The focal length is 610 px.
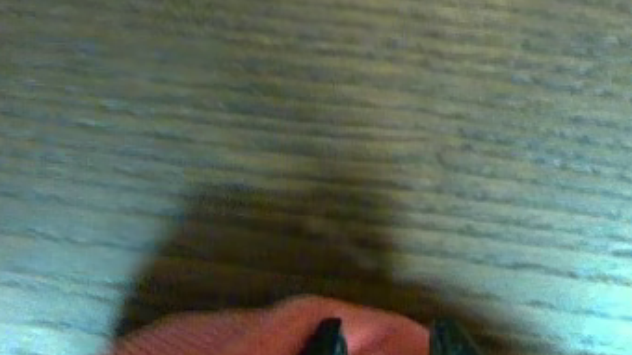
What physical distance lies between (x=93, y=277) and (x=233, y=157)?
0.115 feet

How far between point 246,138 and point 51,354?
0.188 feet

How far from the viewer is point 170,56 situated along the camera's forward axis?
0.10 meters

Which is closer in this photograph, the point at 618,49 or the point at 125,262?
the point at 618,49

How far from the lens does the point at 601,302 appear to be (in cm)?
10.4

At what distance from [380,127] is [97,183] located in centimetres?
4.9

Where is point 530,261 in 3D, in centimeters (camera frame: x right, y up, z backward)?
(3.8, -1.5, -10.3)

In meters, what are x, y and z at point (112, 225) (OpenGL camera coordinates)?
(-0.035, -0.008, -0.111)

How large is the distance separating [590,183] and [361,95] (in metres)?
0.04

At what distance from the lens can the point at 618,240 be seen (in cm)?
10.0

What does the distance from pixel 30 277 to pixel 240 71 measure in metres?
0.06

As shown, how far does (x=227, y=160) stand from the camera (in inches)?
4.11

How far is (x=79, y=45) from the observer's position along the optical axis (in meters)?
0.10

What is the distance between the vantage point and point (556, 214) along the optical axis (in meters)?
0.10

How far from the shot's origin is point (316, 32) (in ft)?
0.31

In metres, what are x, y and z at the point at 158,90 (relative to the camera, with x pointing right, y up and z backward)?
(-0.025, 0.014, -0.102)

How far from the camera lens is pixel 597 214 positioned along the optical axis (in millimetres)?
99

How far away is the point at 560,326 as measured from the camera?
0.11 m

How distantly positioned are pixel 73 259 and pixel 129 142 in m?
0.03
